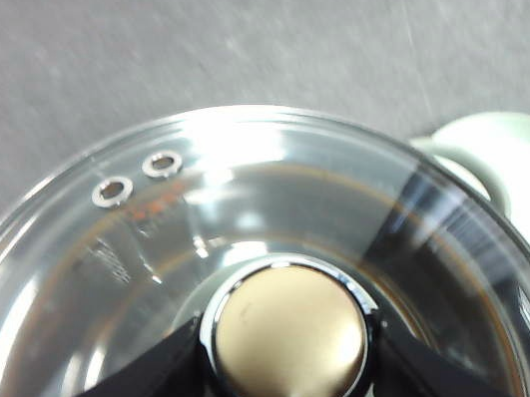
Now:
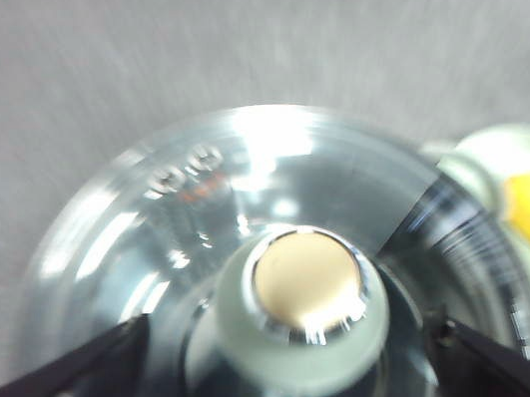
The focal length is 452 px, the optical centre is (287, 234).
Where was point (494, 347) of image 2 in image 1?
on the gripper
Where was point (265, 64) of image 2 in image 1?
[217, 58]
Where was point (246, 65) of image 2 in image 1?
[195, 60]
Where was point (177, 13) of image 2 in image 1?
[113, 6]
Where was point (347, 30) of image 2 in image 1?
[305, 17]
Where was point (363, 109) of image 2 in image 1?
[330, 102]
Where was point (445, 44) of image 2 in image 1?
[411, 28]
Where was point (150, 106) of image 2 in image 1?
[88, 112]
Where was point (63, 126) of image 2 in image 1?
out of view
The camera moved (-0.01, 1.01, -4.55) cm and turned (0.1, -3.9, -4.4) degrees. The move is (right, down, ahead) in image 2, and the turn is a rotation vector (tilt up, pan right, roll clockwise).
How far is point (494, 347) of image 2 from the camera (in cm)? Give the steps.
In image 1: it moves with the camera, so can't triangulate
Depth by eye: about 10.5 cm
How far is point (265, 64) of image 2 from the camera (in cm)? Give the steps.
In image 1: (217, 58)
Lens distortion: small
Without the rotation = (217, 58) rotated by (-0.1, 3.9, 4.4) degrees = (262, 57)
Disparity in y = 57 - 64 = -7 px, too small to triangulate
Depth by eye: about 47.1 cm
